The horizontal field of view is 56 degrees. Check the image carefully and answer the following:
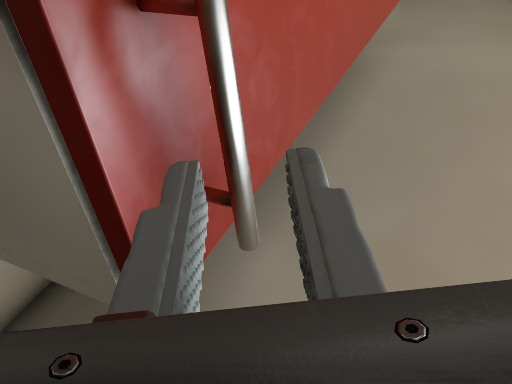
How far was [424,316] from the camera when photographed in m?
0.072

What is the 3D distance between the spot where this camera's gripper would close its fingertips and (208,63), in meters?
0.060

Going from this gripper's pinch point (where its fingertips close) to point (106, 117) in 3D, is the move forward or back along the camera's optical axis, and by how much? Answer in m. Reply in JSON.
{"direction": "forward", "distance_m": 0.033}

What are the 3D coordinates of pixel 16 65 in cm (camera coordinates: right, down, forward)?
(-8.9, -4.7, 18.1)

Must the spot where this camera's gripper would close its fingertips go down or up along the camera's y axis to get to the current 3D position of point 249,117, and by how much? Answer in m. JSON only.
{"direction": "up", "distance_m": 0.044}

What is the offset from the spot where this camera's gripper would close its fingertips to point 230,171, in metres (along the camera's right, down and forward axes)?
(-0.009, -0.006, 0.066)

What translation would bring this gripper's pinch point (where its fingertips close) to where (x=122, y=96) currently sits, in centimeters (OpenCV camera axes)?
(-5.2, -3.6, 3.8)

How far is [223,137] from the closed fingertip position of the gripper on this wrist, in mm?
59

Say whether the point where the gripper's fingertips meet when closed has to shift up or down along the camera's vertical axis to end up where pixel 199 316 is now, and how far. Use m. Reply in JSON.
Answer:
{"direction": "down", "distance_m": 0.023}

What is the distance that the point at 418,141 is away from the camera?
834 mm

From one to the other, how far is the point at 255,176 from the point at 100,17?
6.88 inches

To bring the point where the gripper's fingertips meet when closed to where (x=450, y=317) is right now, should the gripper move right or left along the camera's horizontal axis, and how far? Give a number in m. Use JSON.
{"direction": "right", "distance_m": 0.032}

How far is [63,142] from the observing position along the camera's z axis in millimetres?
207

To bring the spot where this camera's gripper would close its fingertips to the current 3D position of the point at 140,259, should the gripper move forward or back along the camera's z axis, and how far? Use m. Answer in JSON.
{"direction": "back", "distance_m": 0.051}

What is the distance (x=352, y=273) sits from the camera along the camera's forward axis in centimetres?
10.0

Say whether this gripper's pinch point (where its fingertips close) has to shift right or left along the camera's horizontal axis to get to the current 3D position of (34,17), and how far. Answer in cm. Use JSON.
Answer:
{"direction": "left", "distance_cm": 7.1}

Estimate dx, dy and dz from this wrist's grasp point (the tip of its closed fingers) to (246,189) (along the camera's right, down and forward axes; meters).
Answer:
(-0.001, 0.003, 0.073)

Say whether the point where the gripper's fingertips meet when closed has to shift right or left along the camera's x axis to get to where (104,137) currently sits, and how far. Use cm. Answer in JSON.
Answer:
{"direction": "left", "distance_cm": 5.8}

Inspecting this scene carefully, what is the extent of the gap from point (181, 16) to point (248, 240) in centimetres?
11.6

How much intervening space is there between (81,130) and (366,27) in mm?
385
